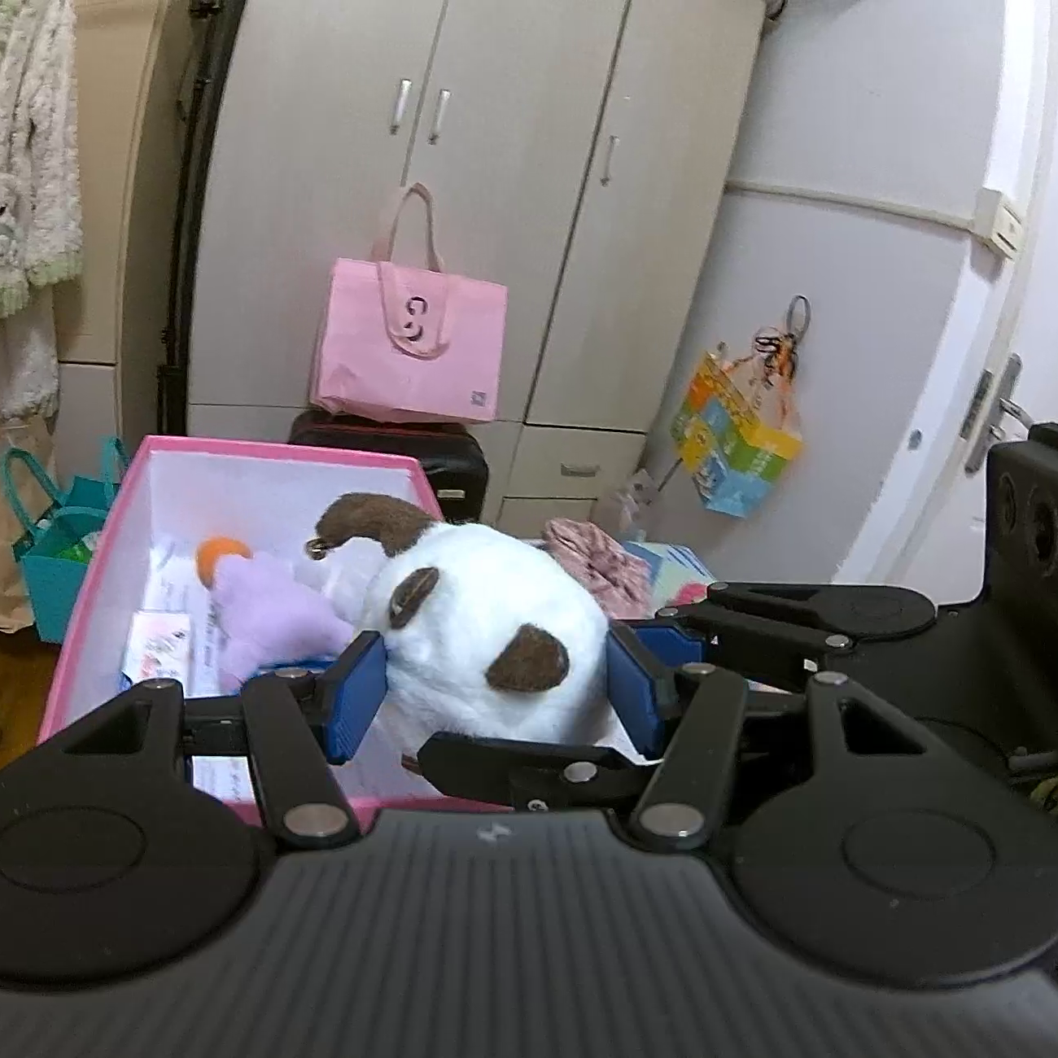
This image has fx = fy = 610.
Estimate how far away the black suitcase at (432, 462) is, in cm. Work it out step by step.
True span ≈ 30.3 cm
Edge pixels: (337, 415), (486, 489)
Span in the image = √((486 - 337)² + (489 - 415)²) = 166 px
Depth = focal length × true span / span in the image = 610 × 30.3 / 166 = 111.3 cm
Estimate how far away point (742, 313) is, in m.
1.176
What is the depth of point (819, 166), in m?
0.936
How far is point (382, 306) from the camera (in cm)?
100.2
